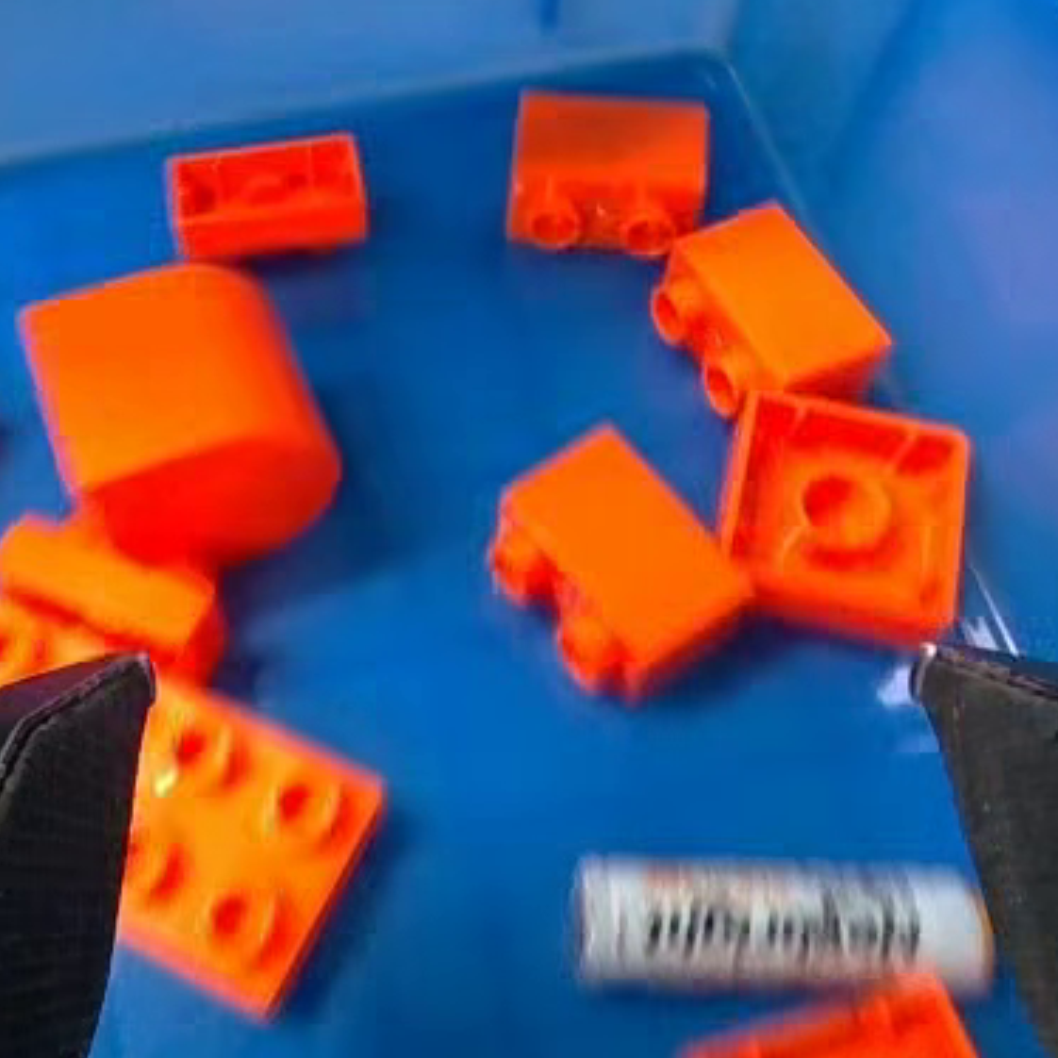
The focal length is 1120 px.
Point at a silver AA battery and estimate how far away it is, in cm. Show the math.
Location: (751, 926)
Edge pixels: (781, 986), (785, 868)
Size in pixels = √((785 - 781)² + (986 - 868)²) = 118 px
Real size ≈ 1.4 cm
Depth = focal length × real size / size in pixels = 1120 × 1.4 / 118 = 13.3 cm
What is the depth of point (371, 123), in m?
0.205
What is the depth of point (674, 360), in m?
0.180
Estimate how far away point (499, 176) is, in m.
0.199
